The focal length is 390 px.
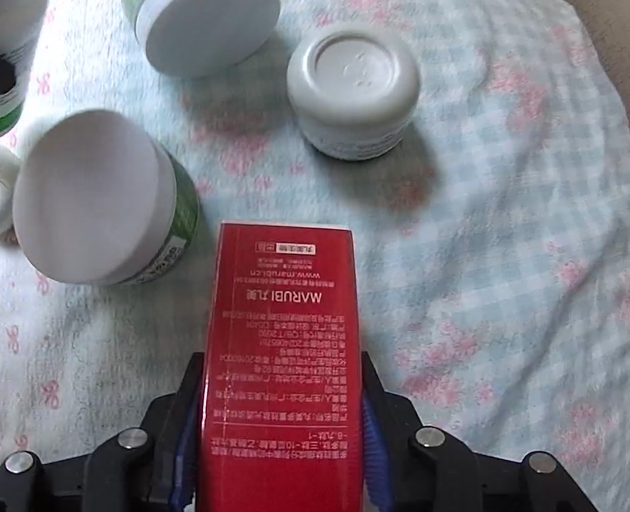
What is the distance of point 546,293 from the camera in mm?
175

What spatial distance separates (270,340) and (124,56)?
187 millimetres

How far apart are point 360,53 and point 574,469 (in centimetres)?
24.8

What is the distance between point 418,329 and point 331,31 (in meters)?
0.134

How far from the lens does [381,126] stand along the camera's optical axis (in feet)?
0.468

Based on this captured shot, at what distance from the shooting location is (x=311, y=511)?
0.077 m

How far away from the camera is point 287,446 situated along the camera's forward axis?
8.4 centimetres

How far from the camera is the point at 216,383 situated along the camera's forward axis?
8.8cm

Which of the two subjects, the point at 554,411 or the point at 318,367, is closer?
the point at 318,367

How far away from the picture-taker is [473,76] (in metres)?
0.187

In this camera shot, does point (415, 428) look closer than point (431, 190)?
Yes

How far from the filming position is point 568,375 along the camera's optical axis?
17.2 centimetres

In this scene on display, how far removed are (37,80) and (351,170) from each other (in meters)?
0.198

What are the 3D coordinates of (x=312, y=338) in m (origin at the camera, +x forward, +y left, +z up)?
(0.095, 0.000, -0.021)

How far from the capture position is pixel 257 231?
0.352ft

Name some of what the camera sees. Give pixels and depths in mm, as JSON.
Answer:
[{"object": "red box", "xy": [283, 403], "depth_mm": 88}]

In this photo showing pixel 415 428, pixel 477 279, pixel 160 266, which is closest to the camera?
pixel 415 428

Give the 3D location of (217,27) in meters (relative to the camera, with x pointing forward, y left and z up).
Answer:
(0.150, 0.042, 0.104)
